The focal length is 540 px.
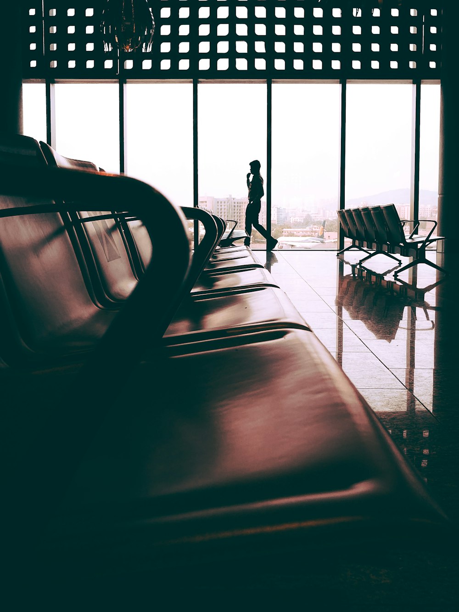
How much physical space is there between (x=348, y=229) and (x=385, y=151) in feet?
7.24

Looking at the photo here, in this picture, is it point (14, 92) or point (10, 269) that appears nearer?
point (10, 269)

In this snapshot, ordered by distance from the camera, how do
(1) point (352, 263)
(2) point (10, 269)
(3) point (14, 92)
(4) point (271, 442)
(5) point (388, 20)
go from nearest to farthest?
1. (4) point (271, 442)
2. (2) point (10, 269)
3. (3) point (14, 92)
4. (1) point (352, 263)
5. (5) point (388, 20)

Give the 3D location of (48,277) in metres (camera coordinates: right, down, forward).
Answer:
(-0.39, -0.06, 1.17)

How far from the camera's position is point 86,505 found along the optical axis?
0.47 metres

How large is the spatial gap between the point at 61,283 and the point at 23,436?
686mm

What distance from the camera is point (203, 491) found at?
468 mm

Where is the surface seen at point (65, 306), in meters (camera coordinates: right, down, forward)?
(-0.38, 0.00, 1.25)

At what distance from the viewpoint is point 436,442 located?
1484 millimetres

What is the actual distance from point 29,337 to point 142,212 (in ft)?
2.41

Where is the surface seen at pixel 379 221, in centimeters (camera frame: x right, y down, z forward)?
(167, -94, 598)

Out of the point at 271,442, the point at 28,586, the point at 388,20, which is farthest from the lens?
the point at 388,20

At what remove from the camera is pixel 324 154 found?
370 inches

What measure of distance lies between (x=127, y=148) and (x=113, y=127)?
0.40 m

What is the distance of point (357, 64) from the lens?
8.98 m

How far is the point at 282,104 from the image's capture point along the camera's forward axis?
914 cm

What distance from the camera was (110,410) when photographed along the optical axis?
0.68 metres

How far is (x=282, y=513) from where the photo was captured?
43 centimetres

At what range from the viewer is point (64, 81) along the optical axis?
8.95 meters

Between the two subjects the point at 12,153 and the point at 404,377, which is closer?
the point at 12,153

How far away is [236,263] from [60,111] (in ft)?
25.5

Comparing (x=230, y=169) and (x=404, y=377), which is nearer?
(x=404, y=377)

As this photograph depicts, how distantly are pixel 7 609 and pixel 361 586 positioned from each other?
2.19 ft
